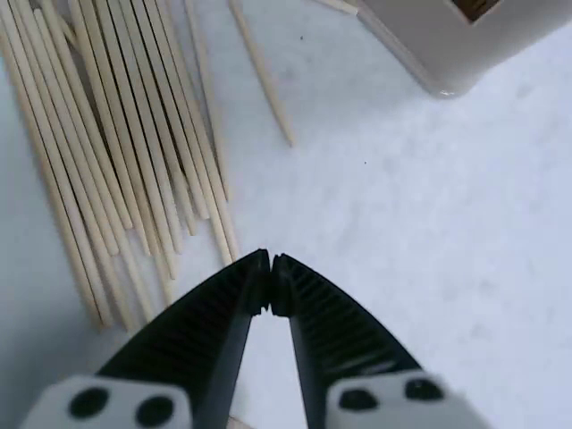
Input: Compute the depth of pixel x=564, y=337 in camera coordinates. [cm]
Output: approximately 23.0 cm
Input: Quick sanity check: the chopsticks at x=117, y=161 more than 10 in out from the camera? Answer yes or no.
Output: no
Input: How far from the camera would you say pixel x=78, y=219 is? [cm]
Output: approximately 20.9 cm
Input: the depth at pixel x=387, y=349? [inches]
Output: approximately 3.5 in
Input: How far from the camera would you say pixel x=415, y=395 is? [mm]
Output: approximately 75 mm
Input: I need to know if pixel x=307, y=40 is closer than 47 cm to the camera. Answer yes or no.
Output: yes
